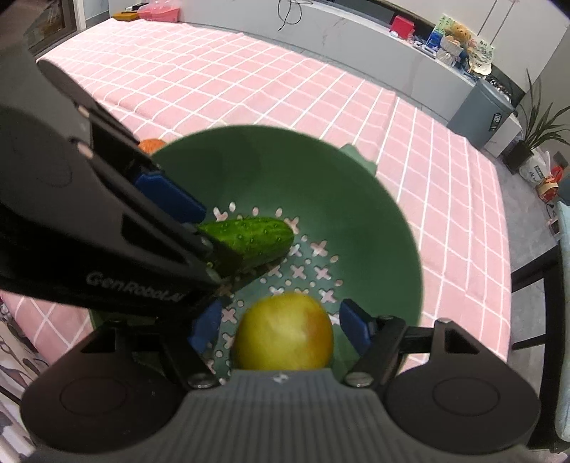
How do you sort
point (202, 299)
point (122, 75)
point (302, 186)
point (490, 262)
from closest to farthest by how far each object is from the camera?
1. point (202, 299)
2. point (302, 186)
3. point (490, 262)
4. point (122, 75)

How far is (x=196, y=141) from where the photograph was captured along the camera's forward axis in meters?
0.169

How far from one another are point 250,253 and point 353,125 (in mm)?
263

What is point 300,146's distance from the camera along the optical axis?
0.186m

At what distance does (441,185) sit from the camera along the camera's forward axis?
319mm

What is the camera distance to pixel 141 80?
0.322 meters

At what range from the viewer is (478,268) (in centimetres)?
26.3

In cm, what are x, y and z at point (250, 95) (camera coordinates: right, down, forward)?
(-4.6, -20.0, 33.1)

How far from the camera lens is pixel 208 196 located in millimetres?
208

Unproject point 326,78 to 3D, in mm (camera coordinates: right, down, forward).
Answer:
(74, -277, 398)

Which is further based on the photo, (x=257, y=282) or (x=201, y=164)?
(x=257, y=282)

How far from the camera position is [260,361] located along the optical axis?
0.392ft

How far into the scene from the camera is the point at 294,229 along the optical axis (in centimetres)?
23.6

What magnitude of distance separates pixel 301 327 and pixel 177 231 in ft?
0.251

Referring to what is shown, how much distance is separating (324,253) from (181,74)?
13.93 inches

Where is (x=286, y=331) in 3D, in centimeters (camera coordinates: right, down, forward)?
(0.2, 4.5, 12.6)

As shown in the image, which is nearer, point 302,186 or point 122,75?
point 302,186

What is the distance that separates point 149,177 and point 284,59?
1.377 feet

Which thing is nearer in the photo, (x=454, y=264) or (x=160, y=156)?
(x=160, y=156)

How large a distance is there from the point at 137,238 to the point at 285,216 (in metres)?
0.176

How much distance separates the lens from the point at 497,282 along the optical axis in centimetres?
26.0

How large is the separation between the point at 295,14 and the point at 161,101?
148.0cm

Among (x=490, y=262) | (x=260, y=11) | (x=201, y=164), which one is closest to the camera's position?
(x=201, y=164)
